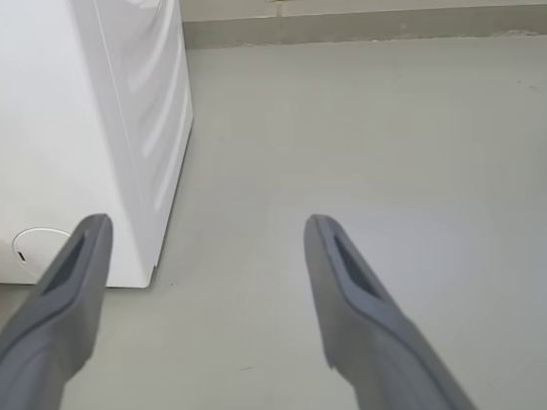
Q: Less than 33cm from the camera: is that where pixel x=189, y=239 is?
A: no
Q: please estimate depth for pixel x=343, y=65
[cm] Tell me briefly.
A: It's about 107.8cm away.
Q: Distance of pixel x=534, y=359 relative to pixel x=343, y=65? [cm] Tell me briefly.
A: Straight line: 69.7cm.
Q: For this image, determine the depth of pixel x=245, y=166. [cm] Tell me briefly.
A: About 82.6cm.
Q: Find the distance between pixel x=10, y=355 and the camera. [cm] Tell me briefly.
A: It's 6.5cm away.
Q: For this image, determine the depth of pixel x=534, y=359. [cm] Tell me briefly.
A: Around 57.2cm.
